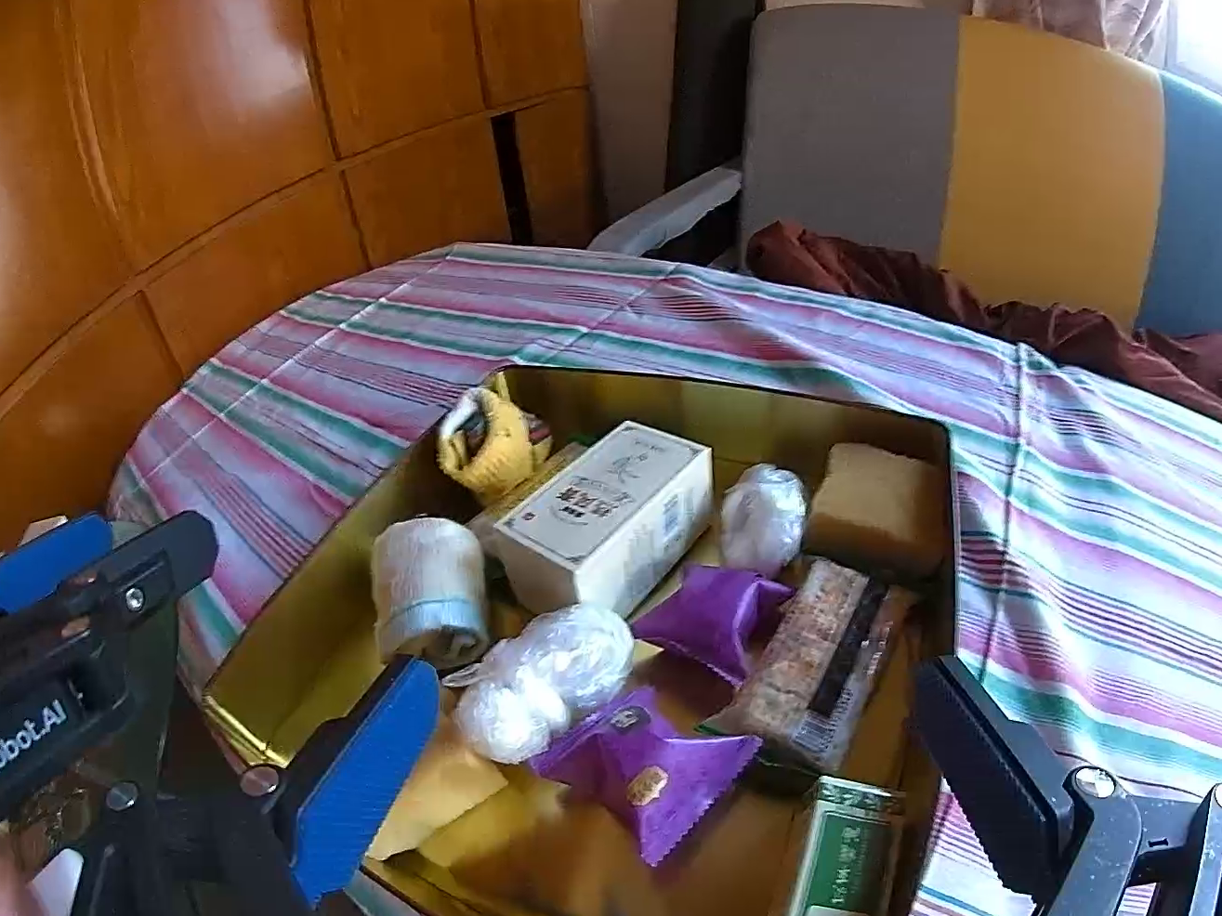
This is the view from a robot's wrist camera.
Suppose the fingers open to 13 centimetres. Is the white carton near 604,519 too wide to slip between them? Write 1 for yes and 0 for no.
0
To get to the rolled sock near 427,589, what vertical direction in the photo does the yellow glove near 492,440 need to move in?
down
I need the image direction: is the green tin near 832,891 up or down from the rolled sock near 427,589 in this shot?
down
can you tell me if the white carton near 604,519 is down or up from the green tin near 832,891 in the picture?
up
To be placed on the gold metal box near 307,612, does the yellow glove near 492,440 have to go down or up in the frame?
down
